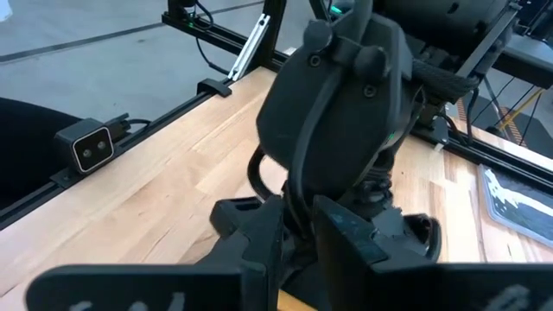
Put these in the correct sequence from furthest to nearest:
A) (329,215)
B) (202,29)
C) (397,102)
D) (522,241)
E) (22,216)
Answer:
(202,29), (522,241), (22,216), (397,102), (329,215)

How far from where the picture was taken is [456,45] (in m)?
0.15

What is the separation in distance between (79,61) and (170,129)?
197.9 cm

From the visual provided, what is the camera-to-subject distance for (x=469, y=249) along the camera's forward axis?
1.245ft

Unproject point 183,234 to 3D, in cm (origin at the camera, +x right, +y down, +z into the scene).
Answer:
(-9.6, 8.1, 29.4)

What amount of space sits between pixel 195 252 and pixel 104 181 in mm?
137

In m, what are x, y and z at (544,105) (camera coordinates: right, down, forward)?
(3.394, -0.649, 3.504)

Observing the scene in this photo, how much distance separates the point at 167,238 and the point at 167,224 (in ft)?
0.06

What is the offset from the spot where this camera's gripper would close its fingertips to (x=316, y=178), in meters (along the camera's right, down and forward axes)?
(0.009, -0.009, 0.019)

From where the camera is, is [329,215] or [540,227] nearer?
[329,215]

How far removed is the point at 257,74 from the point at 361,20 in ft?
1.67

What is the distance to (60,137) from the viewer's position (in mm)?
275

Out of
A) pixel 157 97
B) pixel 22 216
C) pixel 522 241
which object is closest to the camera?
pixel 22 216

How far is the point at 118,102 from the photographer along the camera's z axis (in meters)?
1.68

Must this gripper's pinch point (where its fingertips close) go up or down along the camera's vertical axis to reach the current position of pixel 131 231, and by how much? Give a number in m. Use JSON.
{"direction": "down", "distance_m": 0.056}

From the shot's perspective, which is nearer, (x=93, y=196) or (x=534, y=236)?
(x=93, y=196)

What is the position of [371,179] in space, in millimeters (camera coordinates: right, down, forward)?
(66, 15, 191)

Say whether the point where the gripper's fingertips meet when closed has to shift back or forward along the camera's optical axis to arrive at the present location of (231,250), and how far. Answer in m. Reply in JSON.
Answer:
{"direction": "back", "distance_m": 0.044}

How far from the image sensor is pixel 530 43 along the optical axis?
3.120ft

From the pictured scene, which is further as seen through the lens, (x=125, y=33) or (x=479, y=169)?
(x=125, y=33)

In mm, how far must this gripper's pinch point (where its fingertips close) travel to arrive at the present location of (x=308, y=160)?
27

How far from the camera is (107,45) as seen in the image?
2140 mm

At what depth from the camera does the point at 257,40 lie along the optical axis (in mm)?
574

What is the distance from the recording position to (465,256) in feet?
1.21

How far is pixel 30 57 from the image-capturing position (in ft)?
5.87

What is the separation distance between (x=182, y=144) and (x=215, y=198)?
0.337ft

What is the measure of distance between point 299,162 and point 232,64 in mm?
581
